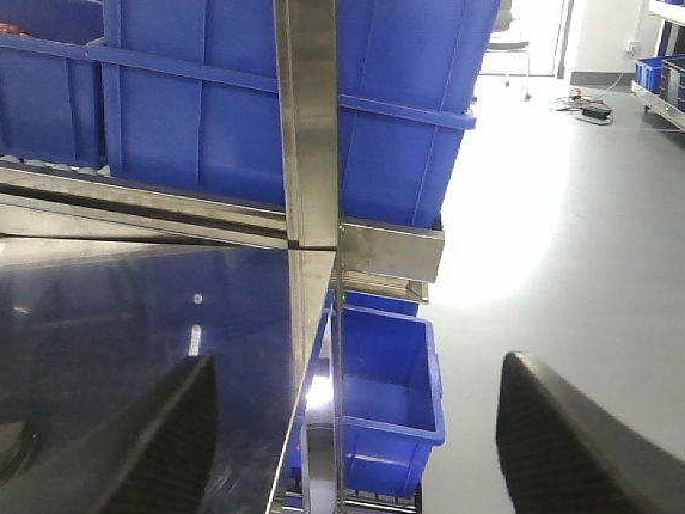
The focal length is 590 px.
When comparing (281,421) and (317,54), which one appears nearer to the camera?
(281,421)

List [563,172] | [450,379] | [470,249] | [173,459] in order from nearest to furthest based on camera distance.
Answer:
[173,459], [450,379], [470,249], [563,172]

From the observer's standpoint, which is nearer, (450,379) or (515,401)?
(515,401)

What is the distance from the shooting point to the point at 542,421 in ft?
0.317

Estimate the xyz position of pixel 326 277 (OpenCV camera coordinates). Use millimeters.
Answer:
(-17, 23, 659)

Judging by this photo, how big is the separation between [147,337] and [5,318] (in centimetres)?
14.7

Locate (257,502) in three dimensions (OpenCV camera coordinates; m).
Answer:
(-0.055, 0.161, 0.392)

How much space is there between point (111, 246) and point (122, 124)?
0.537 ft

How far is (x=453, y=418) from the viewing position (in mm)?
1634

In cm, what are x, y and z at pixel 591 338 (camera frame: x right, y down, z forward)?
(82.7, 27.3, 196.4)

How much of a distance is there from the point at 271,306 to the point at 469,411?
1.199 m

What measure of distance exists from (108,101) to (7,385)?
396 millimetres

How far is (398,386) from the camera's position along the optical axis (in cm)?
136.3

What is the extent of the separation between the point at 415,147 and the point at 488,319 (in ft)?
4.701

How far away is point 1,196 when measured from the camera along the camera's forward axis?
0.751 meters

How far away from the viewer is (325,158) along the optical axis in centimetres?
66.2

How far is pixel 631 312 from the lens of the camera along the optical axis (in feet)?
6.902

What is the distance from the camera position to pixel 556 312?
2.112 metres

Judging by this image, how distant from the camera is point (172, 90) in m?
0.736

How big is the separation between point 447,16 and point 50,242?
54.2cm

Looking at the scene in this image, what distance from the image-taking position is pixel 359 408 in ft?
4.286

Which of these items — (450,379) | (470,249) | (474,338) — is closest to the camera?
(450,379)

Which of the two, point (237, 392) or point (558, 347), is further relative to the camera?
point (558, 347)
